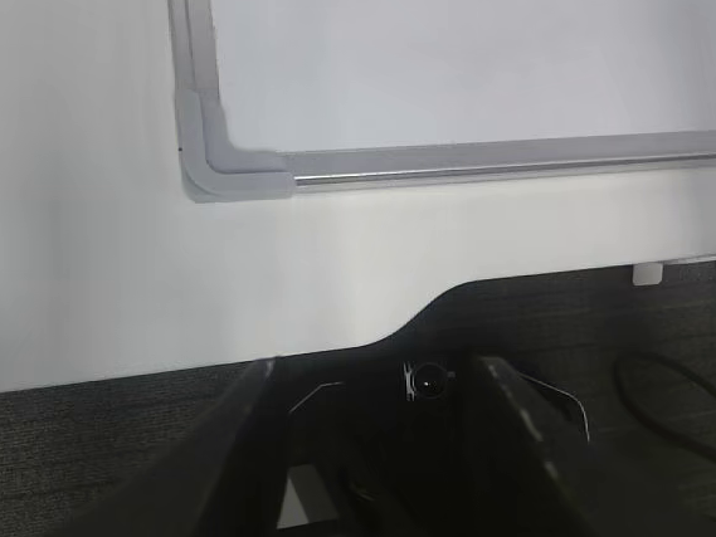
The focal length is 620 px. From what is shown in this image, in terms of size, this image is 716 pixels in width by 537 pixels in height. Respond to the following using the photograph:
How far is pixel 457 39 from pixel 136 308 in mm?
200

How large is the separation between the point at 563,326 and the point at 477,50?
0.940 meters

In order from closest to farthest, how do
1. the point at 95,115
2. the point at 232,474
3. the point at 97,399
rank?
the point at 232,474 < the point at 95,115 < the point at 97,399

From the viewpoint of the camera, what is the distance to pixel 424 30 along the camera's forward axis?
302 mm

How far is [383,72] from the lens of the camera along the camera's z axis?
0.296 m

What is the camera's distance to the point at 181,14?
0.277 metres

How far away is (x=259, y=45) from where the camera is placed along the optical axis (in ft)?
0.929

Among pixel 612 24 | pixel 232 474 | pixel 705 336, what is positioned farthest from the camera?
pixel 705 336

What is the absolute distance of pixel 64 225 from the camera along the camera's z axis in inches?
10.42

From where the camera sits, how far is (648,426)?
119.1cm

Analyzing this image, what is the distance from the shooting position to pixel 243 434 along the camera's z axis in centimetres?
8.9

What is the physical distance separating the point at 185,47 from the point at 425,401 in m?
0.714

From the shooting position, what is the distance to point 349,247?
0.964 ft

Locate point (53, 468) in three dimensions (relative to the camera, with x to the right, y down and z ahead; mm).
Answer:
(-431, 283, 898)

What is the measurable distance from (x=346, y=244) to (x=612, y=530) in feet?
0.760

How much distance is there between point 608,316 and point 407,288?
1.000 metres

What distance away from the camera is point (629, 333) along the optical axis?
1.196 meters

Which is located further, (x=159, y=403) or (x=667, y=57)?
(x=159, y=403)

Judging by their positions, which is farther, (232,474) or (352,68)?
(352,68)

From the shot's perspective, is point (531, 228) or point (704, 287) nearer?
point (531, 228)

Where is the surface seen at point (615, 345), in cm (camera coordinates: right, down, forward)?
(48.8, 14.4, 118.7)

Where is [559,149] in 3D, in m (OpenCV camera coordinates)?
(0.102, -0.061, 0.313)
